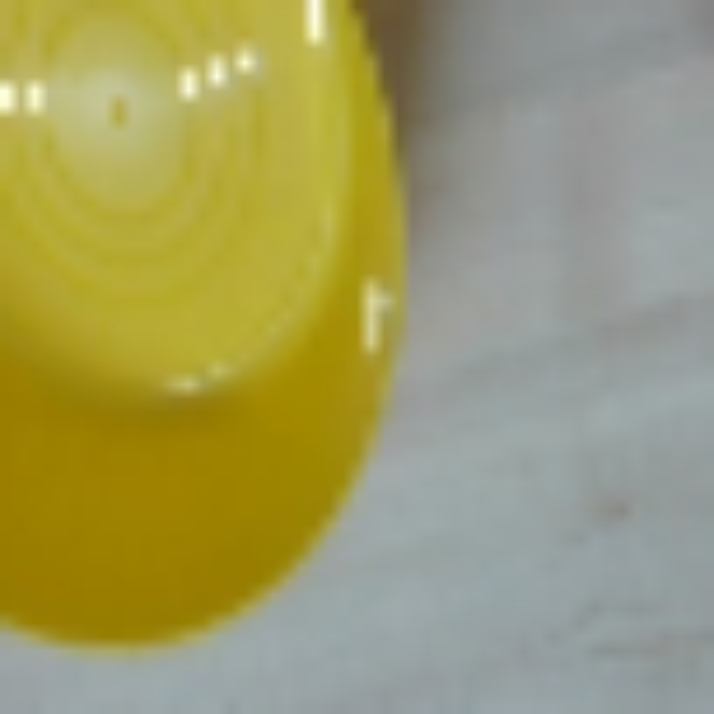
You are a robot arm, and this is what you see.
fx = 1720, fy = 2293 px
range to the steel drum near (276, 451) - steel drum not found
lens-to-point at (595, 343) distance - 36 centimetres
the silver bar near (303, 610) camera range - not in view
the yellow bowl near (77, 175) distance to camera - 36 centimetres
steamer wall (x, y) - steamer wall not found
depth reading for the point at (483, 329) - 37 centimetres
